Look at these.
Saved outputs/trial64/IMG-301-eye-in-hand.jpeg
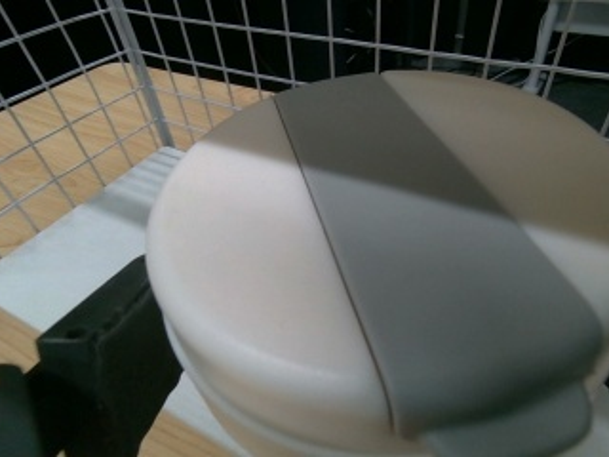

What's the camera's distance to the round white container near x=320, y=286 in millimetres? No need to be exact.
Roughly 55 mm
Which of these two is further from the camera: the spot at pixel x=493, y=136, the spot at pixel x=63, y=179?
The spot at pixel x=63, y=179
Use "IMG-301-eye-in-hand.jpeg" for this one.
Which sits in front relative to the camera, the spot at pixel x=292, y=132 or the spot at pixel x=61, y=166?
The spot at pixel x=292, y=132
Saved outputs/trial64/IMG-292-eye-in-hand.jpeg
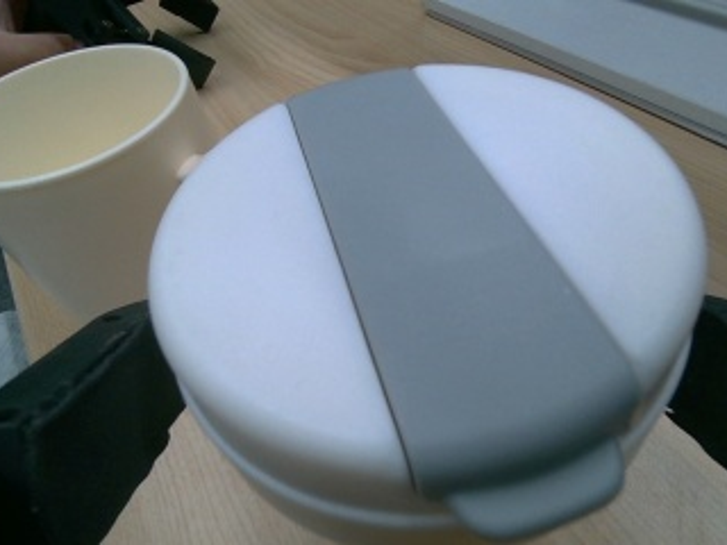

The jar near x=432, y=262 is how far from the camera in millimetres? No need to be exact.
Roughly 61 mm
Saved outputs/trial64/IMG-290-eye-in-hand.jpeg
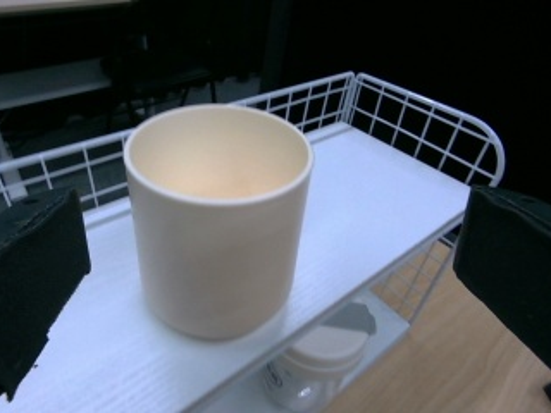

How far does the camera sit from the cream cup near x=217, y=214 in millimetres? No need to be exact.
Roughly 132 mm
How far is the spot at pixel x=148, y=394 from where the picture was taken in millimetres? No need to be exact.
Roughly 163 mm
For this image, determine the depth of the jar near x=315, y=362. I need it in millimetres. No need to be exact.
Roughly 268 mm
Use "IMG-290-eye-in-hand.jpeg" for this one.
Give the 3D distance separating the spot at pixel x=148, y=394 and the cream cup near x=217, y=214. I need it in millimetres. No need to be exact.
Roughly 95 mm
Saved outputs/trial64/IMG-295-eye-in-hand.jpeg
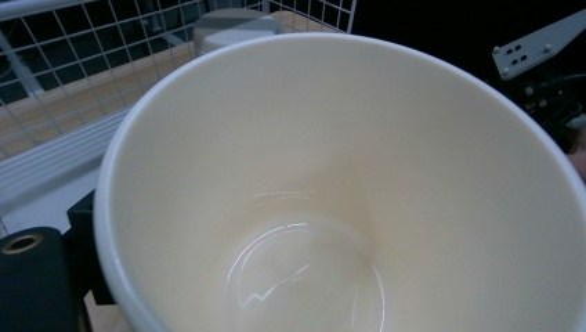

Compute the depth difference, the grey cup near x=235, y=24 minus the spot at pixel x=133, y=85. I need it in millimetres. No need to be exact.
Roughly -151 mm
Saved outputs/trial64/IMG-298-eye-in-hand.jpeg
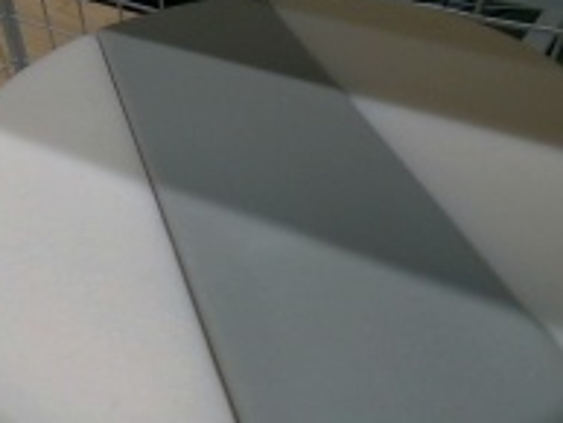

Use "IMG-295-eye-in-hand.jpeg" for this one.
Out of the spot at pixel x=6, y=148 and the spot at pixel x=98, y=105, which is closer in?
The spot at pixel x=6, y=148
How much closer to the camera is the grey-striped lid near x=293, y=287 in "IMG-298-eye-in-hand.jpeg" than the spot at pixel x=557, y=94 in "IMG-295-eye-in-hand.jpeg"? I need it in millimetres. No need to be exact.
211 mm
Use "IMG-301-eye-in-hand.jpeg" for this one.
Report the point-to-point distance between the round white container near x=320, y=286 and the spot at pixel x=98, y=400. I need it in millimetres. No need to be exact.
Roughly 37 mm
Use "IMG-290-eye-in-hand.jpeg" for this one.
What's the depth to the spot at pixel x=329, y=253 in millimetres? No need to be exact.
Roughly 245 mm
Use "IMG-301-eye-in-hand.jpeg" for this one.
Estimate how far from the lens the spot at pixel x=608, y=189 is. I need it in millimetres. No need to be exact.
Roughly 61 mm
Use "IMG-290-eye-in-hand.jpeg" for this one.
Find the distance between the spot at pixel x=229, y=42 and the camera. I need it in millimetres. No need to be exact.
Roughly 2280 mm
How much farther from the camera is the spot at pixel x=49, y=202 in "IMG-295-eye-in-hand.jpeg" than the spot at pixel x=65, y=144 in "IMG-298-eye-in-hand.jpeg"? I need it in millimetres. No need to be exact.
203 mm
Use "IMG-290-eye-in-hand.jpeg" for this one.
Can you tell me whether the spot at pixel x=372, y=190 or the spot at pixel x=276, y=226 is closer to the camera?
The spot at pixel x=276, y=226
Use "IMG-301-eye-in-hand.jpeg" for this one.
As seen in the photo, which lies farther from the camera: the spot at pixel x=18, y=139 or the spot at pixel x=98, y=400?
The spot at pixel x=18, y=139
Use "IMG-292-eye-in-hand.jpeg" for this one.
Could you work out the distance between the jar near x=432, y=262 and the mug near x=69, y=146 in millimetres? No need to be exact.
Roughly 183 mm
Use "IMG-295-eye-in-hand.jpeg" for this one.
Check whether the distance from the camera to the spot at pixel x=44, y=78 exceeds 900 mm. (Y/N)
Y
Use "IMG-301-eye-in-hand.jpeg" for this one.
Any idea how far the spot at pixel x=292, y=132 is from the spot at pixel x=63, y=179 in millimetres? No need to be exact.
Roughly 315 mm
